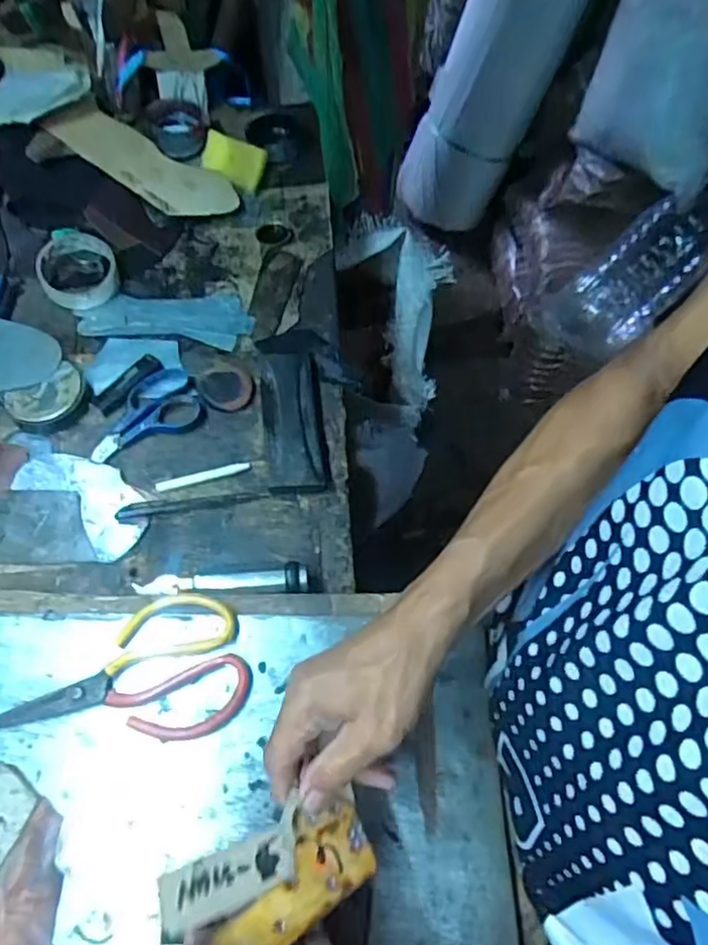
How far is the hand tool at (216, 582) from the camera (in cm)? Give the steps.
Edge pixels: (134, 584), (312, 580)
True size parallel to the image plane ≈ 14.3 cm
Size in pixels = √((312 − 134)² + (584 − 580)²) = 178 px
Focal length ≈ 630 px
Depth = focal length × true size / size in pixels = 630 × 14.3 / 178 = 50.6 cm
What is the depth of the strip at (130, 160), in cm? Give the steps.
Edge pixels: (55, 114), (229, 213)
True size parallel to the image plane ≈ 24.5 cm
Size in pixels = √((229 − 55)² + (213 − 114)²) = 200 px
Depth = focal length × true size / size in pixels = 630 × 24.5 / 200 = 77.2 cm
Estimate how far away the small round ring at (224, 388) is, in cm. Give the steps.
Edge pixels: (195, 387), (254, 387)
True size parallel to the image plane ≈ 5.8 cm
Size in pixels = 254 − 195 = 59 px
Depth = focal length × true size / size in pixels = 630 × 5.8 / 59 = 61.9 cm
